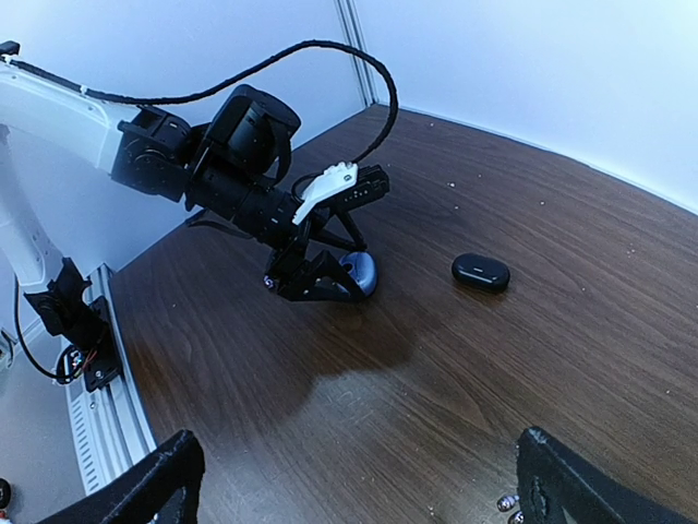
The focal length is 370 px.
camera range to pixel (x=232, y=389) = 38.0 centimeters
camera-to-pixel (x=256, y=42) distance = 64.5 centimeters
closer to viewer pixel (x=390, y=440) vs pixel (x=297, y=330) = pixel (x=390, y=440)
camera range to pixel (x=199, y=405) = 37.2 centimeters
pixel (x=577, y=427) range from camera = 26.2 centimeters
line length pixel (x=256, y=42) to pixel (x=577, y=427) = 80.6 centimeters
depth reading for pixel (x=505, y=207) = 47.7 centimeters
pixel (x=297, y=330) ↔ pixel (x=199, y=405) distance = 14.6 centimeters
